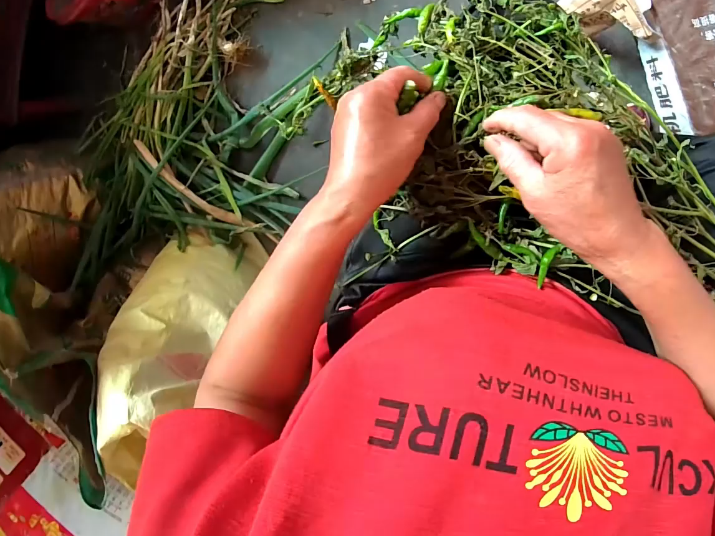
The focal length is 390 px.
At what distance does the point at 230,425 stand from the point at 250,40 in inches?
30.48

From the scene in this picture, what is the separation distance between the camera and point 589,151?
0.556ft

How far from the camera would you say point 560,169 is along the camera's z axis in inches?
7.21

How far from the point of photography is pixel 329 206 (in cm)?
25.0

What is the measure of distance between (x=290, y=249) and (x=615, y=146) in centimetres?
21.9

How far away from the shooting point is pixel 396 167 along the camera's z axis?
246 mm

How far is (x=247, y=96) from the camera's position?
76.7cm

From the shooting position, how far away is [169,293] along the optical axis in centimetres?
67.2

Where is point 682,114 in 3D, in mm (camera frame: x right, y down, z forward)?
(533, -256, 430)

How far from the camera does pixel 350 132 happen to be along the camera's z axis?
0.796 ft

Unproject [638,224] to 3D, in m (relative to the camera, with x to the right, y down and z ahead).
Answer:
(0.163, -0.024, 0.180)

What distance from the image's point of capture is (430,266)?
0.339m

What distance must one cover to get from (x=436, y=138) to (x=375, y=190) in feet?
0.278

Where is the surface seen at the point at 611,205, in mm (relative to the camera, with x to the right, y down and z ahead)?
(137, -33, 175)

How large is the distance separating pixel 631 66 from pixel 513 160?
69.2cm

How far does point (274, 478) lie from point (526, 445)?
0.121 meters

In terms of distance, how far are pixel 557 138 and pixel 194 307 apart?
65.7 centimetres

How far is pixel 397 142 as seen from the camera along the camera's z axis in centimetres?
23.8
